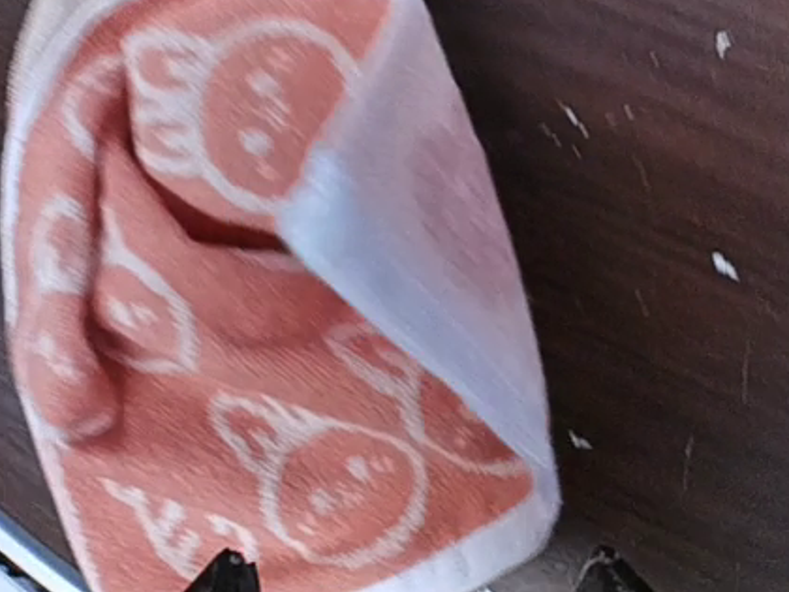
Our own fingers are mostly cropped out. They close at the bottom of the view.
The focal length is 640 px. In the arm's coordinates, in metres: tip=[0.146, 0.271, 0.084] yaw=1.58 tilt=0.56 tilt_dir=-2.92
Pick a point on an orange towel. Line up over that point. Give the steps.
Orange towel: pixel (275, 359)
Spot straight below the gripper: (448, 486)
Gap right in the picture ≈ -0.042 m
Gap up in the picture ≈ 0.034 m
Picture right, in the arm's axes = (cos(yaw), sin(yaw)) = (cos(1.58), sin(1.58)) = (-0.009, 1.000)
Picture up, in the arm's axes = (-sin(yaw), cos(yaw)) = (-1.000, -0.009)
Move = gap right * picture right + gap up * picture up = -0.042 * (-0.009, 1.000) + 0.034 * (-1.000, -0.009) = (-0.034, -0.042) m
Target = tip + move = (0.146, 0.271) + (-0.034, -0.042) = (0.112, 0.229) m
Distance to move = sqrt((-0.034)^2 + (-0.042)^2) = 0.054 m
Lined up before the move (within 0.02 m)? 0.054 >= 0.02, so no
